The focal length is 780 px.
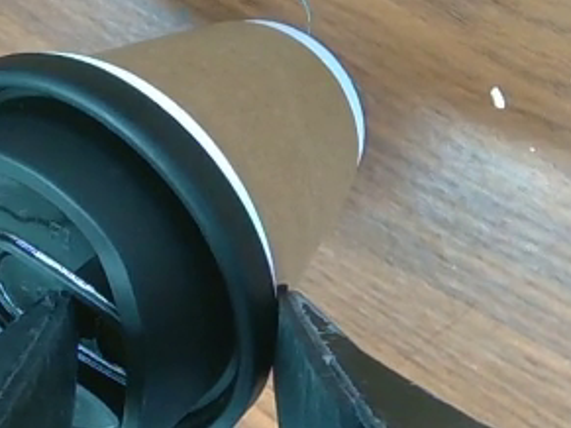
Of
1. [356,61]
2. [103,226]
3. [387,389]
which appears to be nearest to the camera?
[387,389]

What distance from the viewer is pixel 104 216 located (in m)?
0.124

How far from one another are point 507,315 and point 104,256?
139 mm

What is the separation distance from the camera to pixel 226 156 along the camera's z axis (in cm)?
13.7

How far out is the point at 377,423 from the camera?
0.275ft

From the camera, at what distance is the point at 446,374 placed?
0.245m

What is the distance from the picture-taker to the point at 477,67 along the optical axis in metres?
0.200

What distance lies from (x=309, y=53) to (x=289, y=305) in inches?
3.48

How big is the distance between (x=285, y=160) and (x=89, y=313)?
5.0 centimetres

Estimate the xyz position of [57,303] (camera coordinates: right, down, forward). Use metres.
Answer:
(-0.039, 0.015, 0.129)

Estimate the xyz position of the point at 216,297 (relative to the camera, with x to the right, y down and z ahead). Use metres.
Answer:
(-0.012, 0.015, 0.135)

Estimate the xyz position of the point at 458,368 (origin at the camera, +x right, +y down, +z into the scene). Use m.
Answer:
(0.051, 0.046, 0.242)

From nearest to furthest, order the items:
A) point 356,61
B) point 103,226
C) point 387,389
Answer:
point 387,389
point 103,226
point 356,61

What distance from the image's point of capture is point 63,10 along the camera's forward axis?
0.796ft

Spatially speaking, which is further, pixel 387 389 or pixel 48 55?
pixel 48 55

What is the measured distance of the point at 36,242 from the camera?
0.137m

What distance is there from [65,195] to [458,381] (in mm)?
158

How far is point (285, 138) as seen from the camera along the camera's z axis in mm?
162

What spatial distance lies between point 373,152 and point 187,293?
0.104 m

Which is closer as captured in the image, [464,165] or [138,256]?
[138,256]

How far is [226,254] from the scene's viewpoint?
0.424ft

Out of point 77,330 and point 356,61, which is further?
point 356,61
